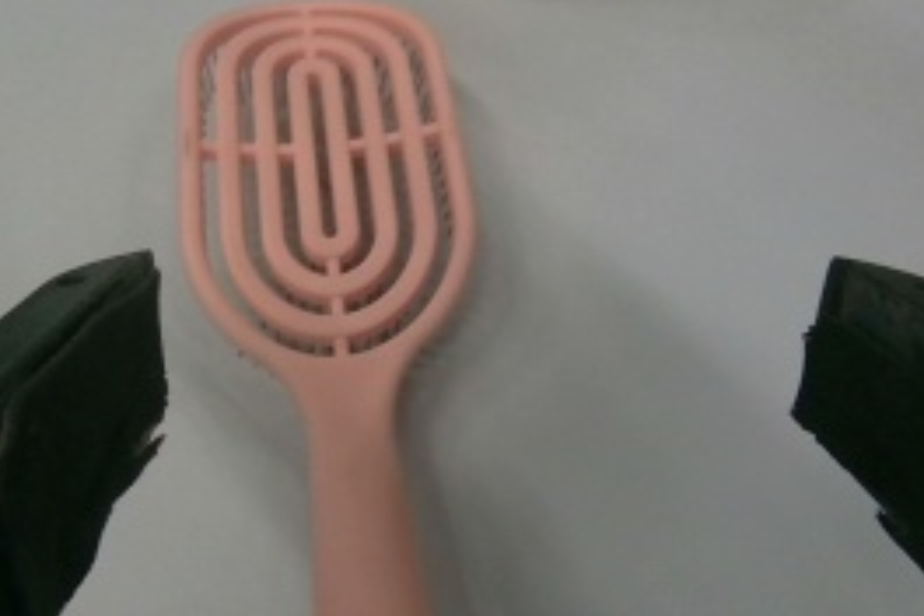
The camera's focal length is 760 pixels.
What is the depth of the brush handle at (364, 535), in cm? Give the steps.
True size ≈ 2.1 cm
Edges: (318, 537), (416, 533)
Size in pixels = √((416 - 318)² + (537 - 533)²) = 98 px
Distance from the camera = focal length · true size / size in pixels = 760 · 2.1 / 98 = 16.3 cm
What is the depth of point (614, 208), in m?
0.23
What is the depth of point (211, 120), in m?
0.23
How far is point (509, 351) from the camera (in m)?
0.21
